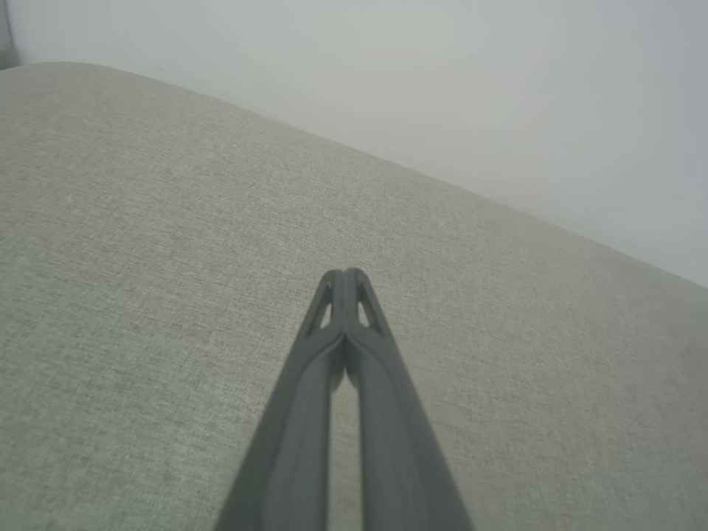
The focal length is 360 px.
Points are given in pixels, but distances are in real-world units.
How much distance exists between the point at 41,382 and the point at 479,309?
25.9cm

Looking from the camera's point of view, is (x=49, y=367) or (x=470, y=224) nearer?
(x=49, y=367)

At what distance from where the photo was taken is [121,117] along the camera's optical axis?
0.31m

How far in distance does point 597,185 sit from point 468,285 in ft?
1.66

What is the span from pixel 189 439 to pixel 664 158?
0.78 metres

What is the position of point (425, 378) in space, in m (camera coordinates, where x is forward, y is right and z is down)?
(0.215, 0.043, 0.067)

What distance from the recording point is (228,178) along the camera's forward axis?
0.29 metres

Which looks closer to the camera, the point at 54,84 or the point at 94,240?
the point at 94,240

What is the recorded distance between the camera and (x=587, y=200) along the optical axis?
645 mm

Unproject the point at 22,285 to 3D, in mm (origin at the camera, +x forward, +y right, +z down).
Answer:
(178, -166, 10)

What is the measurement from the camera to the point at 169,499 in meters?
0.14

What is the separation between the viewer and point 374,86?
0.57 meters

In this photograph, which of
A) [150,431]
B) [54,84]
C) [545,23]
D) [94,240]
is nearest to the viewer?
[150,431]

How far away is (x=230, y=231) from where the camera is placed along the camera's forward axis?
248 millimetres

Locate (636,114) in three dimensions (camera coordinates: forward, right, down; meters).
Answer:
(0.543, 0.450, -0.240)

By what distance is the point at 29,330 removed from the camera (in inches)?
6.52

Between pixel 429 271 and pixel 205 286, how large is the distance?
16.4 centimetres

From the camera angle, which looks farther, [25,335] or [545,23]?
[545,23]

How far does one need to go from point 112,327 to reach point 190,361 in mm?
42

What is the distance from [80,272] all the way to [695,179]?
33.83 inches

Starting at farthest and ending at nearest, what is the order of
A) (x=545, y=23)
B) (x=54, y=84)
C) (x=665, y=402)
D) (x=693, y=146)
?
(x=693, y=146) > (x=545, y=23) > (x=54, y=84) > (x=665, y=402)

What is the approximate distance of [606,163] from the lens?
597 millimetres

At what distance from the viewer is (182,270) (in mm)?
213
